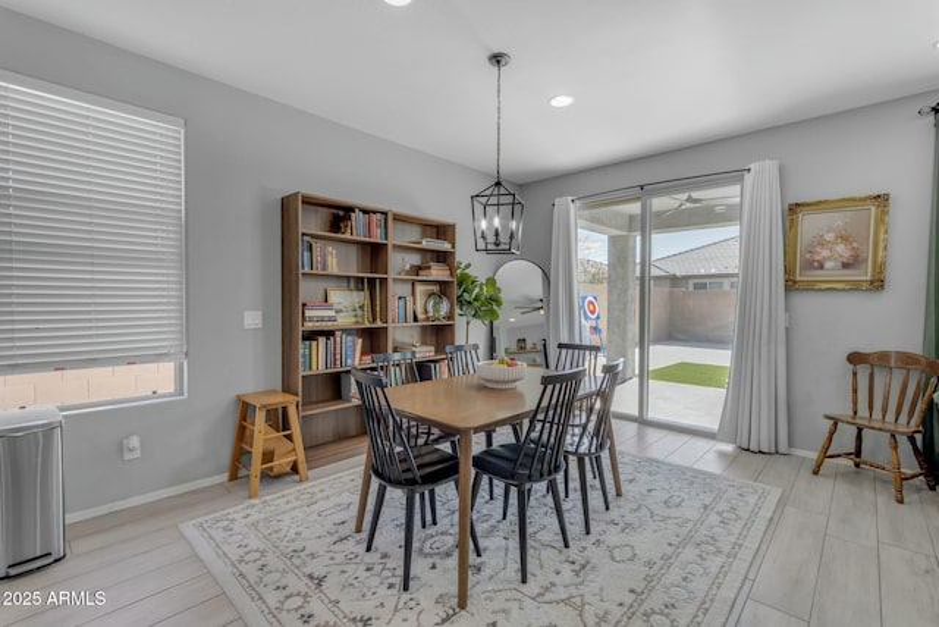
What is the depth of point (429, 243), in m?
4.178
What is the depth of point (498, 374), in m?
2.643
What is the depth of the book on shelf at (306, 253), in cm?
326.8
